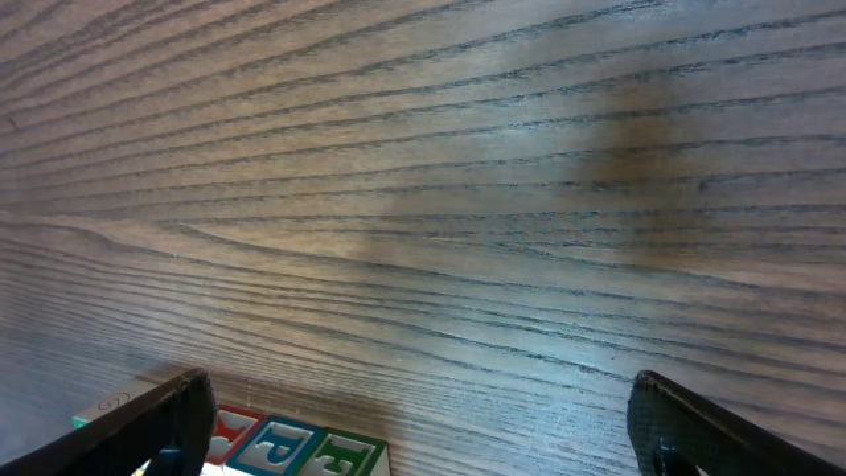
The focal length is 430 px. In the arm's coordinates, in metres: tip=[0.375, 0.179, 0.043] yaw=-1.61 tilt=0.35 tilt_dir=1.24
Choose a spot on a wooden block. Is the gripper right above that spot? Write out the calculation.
Wooden block: at (350, 455)
Going straight down, the gripper lands at: (470, 297)
Offset right in the image ≈ -0.043 m
Offset up in the image ≈ -0.072 m
Image right, in the arm's axes = (cos(yaw), sin(yaw)) = (cos(-1.61), sin(-1.61)) = (-0.039, -0.999)
Image up, in the arm's axes = (-sin(yaw), cos(yaw)) = (0.999, -0.039)
Move = offset right * image right + offset up * image up = -0.043 * (-0.039, -0.999) + (-0.072) * (0.999, -0.039) = (-0.070, 0.046) m
Target = tip + move = (0.375, 0.179) + (-0.070, 0.046) = (0.305, 0.225) m
Length of the move = sqrt((-0.070)^2 + 0.046^2) = 0.084 m
Lined up (within 0.02 m)? 0.084 >= 0.02, so no
